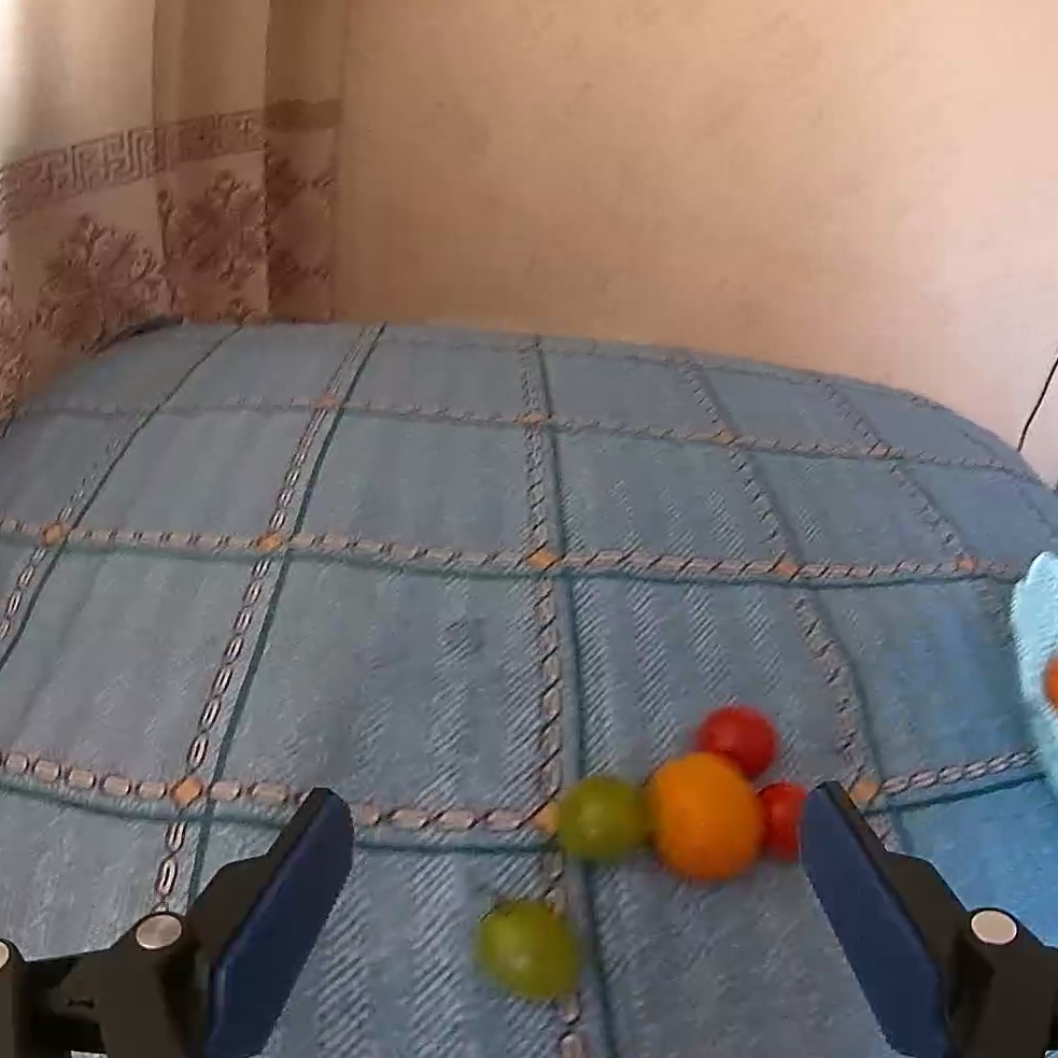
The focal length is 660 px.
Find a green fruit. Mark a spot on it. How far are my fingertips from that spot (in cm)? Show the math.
Where the fingertips would meet: pixel (574, 787), depth ≈ 13.1 cm
Green fruit: pixel (602, 820), depth ≈ 19.5 cm
Ahead = object depth − fingertip depth = 19.5 − 13.1 = 6.4 cm
Right of the fingertips ≈ 0.8 cm
Down from the fingertips ≈ 2.8 cm
Total distance = √(ahead² + right² + down²) = √(6.4² + 0.8² + 2.8²) = 7.0 cm
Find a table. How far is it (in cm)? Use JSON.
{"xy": [366, 605], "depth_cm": 26.5}
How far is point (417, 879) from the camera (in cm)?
19.2
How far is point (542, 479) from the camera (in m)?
0.347
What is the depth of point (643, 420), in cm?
41.7
